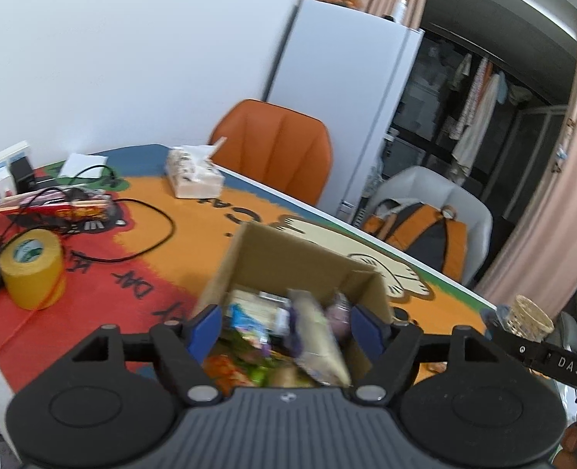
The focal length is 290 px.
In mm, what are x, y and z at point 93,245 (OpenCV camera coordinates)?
(-254, 13, 313)

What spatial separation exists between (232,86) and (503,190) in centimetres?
275.3

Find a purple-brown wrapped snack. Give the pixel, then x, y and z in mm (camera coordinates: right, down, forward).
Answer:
(339, 315), at (50, 81, 275)

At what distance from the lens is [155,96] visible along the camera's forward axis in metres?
0.656

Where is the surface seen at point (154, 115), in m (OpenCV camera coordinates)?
(-0.374, -0.335, 0.693)

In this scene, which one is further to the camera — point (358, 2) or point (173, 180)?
point (358, 2)

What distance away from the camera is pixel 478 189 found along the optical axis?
9.006 feet

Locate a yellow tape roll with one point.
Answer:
(32, 269)

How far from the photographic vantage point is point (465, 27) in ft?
5.771

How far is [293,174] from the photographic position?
109.7 cm

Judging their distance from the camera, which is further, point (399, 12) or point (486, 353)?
point (399, 12)

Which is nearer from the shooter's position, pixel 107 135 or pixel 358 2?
pixel 107 135

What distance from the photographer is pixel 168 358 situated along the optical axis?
0.073 meters

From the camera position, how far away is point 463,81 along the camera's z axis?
189.7 centimetres

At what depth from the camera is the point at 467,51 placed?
5.977 ft

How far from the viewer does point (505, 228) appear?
4.797 feet

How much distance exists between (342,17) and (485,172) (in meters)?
2.662

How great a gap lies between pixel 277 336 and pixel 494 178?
3.275 meters

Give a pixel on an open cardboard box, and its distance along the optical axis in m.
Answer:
(291,266), 0.297 m

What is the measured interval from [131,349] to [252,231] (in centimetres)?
20.6

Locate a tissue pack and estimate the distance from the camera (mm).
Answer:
[194,177], 479 mm
